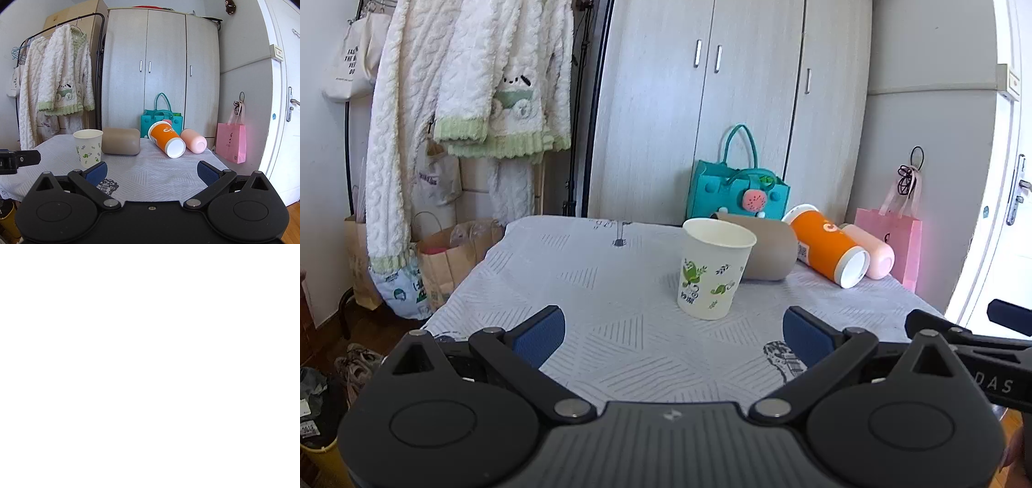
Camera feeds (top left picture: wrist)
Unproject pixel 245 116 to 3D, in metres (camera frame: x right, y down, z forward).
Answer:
(0.658, -0.101, 0.818)

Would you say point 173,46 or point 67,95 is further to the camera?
point 173,46

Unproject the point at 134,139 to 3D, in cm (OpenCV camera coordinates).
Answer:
(-4.5, 2.4, 36.2)

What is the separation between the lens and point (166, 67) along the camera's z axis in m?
1.058

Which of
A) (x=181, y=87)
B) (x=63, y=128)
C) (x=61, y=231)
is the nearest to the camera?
(x=61, y=231)

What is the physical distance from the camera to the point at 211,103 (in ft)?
3.872

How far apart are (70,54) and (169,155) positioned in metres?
0.855

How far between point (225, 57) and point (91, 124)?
56.10 inches

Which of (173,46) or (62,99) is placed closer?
(62,99)

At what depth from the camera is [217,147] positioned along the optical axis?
106.2 centimetres

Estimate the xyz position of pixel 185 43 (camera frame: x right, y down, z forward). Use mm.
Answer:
(292, -764, 1019)

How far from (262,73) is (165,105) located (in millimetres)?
779

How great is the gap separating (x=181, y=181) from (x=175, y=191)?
0.128 ft

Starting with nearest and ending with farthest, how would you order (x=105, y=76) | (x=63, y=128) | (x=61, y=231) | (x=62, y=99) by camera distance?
(x=61, y=231), (x=62, y=99), (x=105, y=76), (x=63, y=128)

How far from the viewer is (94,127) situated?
132.6 cm

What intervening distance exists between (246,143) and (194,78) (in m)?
0.679

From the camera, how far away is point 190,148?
16.57 inches

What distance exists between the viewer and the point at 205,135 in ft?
4.074

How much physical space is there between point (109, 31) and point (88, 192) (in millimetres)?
1262

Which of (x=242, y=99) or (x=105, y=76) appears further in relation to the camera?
(x=105, y=76)

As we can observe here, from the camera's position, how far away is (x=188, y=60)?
1.061 meters

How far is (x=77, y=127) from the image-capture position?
106.8cm

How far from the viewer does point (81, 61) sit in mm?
848
